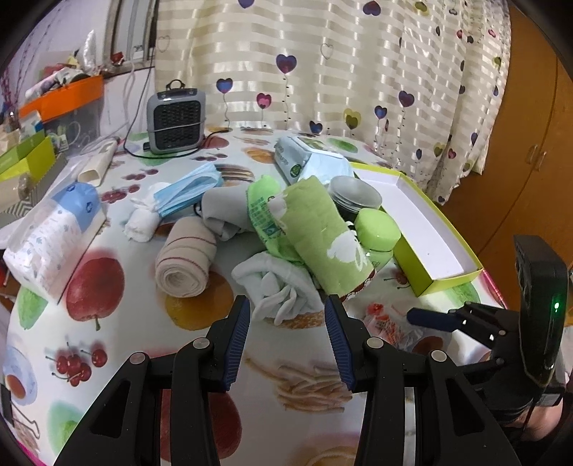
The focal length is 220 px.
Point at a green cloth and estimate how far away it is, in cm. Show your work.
Pixel: (305, 212)
Endpoints: (288, 187), (356, 287)
Size in the image = sqrt((356 - 288)^2 + (287 - 187)^2) = 121 px
Real size ≈ 10.4 cm
Depth = focal length * real size / size in the image = 220 * 10.4 / 121 = 18.9 cm
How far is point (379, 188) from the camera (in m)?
0.408
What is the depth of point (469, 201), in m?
0.779
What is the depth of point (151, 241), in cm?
22.0
